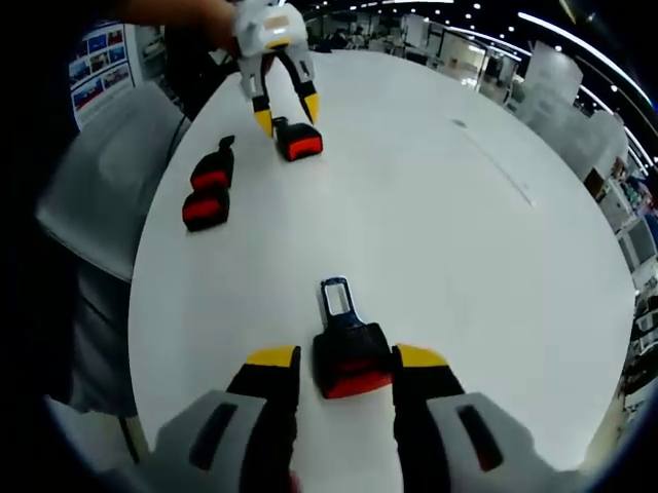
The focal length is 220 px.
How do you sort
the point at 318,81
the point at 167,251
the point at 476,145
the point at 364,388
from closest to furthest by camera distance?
the point at 364,388
the point at 167,251
the point at 476,145
the point at 318,81

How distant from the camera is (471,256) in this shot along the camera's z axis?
19.0 centimetres

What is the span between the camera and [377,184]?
239mm

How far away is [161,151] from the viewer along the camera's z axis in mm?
294

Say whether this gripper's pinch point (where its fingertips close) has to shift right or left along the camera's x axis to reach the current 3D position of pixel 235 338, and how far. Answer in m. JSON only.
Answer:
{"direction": "left", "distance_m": 0.082}

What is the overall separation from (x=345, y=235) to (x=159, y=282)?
19.8 cm

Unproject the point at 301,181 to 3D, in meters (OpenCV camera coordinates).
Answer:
(-0.039, -0.081, 0.240)

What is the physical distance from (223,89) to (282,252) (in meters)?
0.755

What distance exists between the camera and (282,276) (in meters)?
0.177

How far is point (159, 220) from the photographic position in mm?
212

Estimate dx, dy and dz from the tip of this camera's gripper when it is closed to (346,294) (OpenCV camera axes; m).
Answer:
(0.005, -0.029, 0.041)

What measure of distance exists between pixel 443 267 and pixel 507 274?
3.33 inches

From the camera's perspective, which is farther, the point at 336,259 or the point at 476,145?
the point at 476,145

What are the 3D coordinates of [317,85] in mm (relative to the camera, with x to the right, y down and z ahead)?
(-50, -455, 468)

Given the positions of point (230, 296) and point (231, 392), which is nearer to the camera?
point (231, 392)

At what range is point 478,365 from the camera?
13.5 cm

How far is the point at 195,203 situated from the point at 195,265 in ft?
0.206

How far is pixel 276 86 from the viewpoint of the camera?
482mm

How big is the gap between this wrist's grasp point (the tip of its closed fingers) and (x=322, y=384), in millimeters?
30

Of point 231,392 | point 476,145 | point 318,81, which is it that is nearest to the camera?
point 231,392

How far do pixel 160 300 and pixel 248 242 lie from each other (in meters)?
0.111

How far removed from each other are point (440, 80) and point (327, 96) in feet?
2.319

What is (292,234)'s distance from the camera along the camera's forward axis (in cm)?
20.0

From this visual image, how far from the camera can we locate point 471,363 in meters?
0.137

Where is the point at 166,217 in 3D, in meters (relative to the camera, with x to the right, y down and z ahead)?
(-0.217, -0.044, 0.214)

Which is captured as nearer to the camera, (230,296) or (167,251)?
(230,296)

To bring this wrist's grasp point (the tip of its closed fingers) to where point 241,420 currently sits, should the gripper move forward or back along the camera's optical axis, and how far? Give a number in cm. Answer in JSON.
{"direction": "back", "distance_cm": 7.9}
